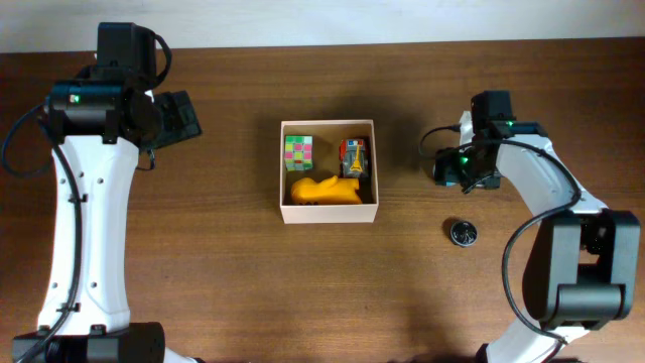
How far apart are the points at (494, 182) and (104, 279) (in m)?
0.667
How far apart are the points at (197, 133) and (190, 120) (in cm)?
2.0
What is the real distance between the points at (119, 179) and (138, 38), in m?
0.175
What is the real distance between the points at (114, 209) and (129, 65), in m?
0.162
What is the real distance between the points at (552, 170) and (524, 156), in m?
0.045
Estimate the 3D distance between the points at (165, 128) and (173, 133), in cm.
1.2
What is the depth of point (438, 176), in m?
0.856
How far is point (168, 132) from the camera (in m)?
0.621
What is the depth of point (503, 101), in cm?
73.4
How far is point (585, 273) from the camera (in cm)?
49.3
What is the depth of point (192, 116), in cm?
64.8
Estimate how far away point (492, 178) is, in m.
0.836
